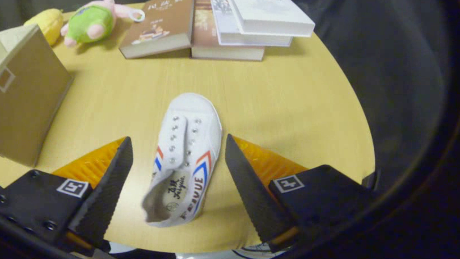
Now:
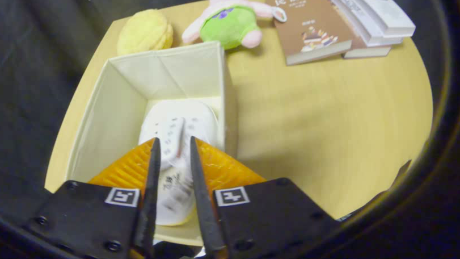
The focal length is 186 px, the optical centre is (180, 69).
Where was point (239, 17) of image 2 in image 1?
[90, 14]
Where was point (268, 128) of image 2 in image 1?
[81, 106]
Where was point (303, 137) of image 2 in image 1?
[105, 120]
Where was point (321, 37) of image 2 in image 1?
[155, 32]
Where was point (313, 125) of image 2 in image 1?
[120, 111]
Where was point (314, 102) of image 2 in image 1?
[130, 90]
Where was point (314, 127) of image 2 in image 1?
[119, 113]
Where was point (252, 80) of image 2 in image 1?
[89, 67]
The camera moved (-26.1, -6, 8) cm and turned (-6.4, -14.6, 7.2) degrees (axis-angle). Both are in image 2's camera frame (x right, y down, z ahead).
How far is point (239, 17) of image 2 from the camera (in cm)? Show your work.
Match in image 1: (90, 14)
Lens distortion: too large to triangulate
Depth ≈ 35.7 cm
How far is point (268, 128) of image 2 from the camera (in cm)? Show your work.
Match in image 1: (81, 106)
Lens distortion: too large to triangulate
Depth ≈ 29.9 cm
